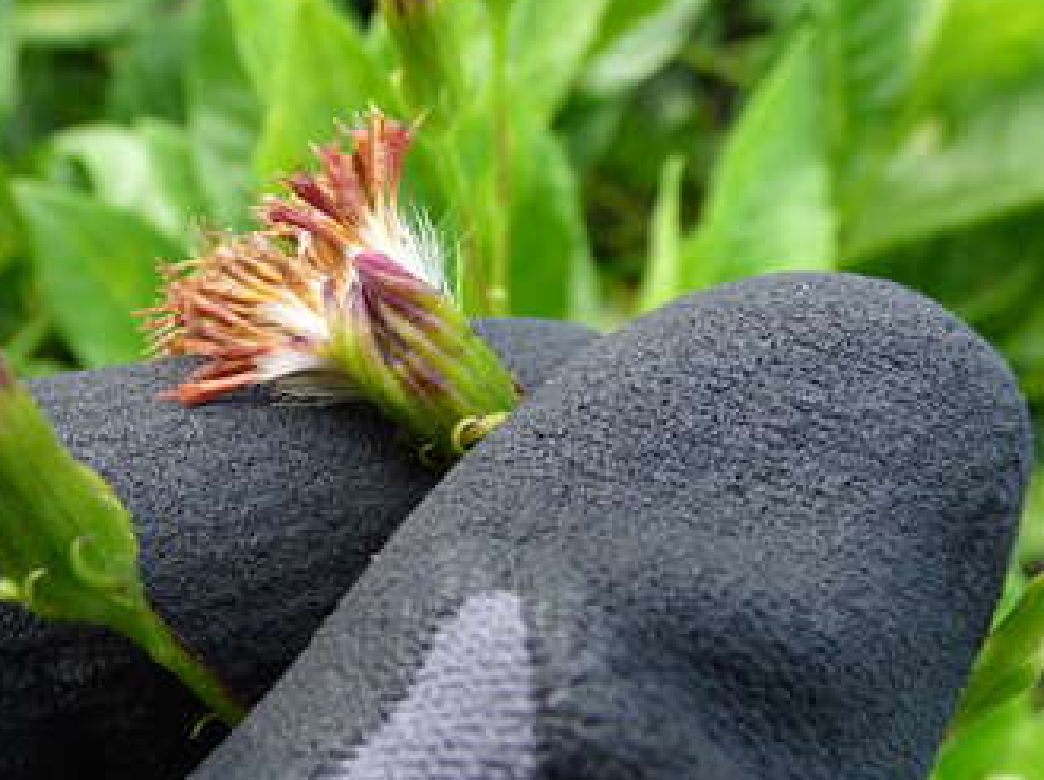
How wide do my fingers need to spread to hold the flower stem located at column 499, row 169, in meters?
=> 0.001m
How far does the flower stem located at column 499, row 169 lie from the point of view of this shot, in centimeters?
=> 14.4cm
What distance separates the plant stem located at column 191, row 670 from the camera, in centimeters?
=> 10.8cm
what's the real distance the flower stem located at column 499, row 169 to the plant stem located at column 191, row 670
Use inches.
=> 1.9in
